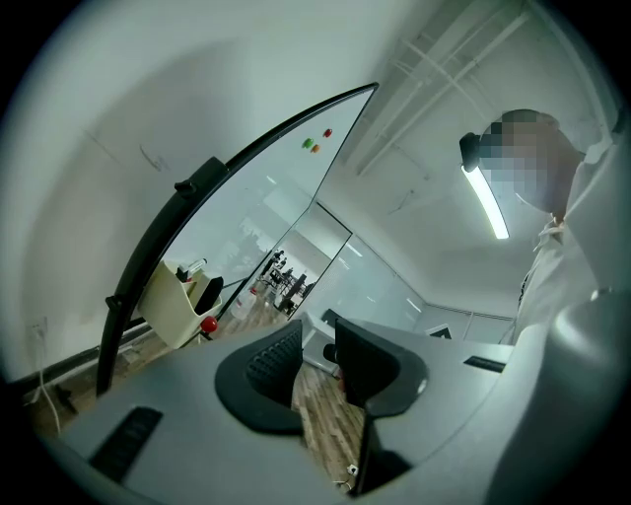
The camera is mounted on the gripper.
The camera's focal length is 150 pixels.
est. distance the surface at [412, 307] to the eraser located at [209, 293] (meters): 3.37
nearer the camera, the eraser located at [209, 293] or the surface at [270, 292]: eraser located at [209, 293]
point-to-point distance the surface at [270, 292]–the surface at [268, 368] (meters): 3.42
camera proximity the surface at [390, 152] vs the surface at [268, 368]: surface at [268, 368]
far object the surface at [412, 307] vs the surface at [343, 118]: surface at [412, 307]
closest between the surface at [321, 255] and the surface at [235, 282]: surface at [235, 282]
